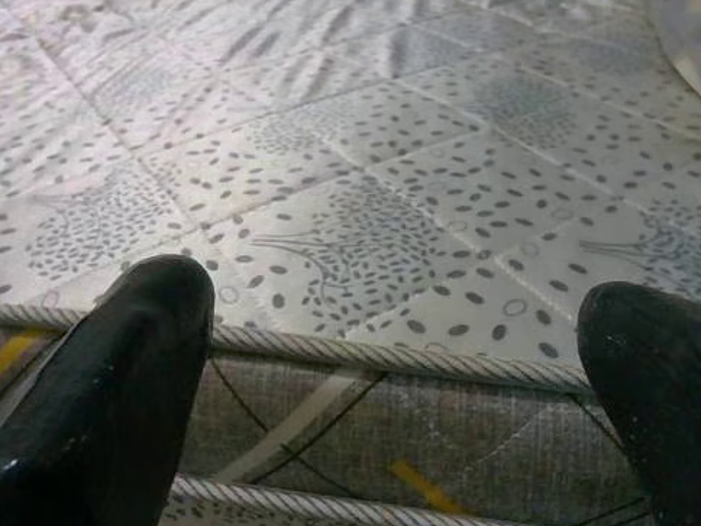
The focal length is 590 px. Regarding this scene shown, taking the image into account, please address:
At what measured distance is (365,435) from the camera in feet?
0.773

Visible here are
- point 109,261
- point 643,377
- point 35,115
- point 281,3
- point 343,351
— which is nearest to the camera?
point 643,377

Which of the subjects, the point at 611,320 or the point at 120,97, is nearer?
the point at 611,320

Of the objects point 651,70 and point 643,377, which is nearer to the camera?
point 643,377

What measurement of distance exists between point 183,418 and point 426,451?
162 mm

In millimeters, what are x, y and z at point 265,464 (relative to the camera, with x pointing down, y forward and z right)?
(86, 250, -36)

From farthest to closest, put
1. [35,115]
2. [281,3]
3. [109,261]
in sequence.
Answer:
[281,3], [35,115], [109,261]

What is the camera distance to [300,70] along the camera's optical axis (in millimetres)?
482

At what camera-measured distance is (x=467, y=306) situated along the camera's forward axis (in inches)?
10.01

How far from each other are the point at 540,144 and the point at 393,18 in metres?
0.282

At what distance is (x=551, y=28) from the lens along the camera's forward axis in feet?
1.773

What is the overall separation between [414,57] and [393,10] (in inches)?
5.40

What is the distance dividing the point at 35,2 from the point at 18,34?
0.435 feet

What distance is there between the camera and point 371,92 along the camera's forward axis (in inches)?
17.23

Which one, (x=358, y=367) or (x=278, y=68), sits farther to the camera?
(x=278, y=68)

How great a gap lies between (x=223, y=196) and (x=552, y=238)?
180 millimetres

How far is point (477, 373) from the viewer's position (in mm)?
222

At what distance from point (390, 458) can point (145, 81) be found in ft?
1.255

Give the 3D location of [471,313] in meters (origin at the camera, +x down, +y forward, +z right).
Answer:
(0.022, 0.251, 0.052)

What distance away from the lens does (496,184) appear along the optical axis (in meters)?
0.330

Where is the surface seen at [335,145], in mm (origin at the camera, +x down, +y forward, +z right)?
(-74, 373, -10)

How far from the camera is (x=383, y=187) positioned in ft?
1.090

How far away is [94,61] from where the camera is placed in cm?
53.2
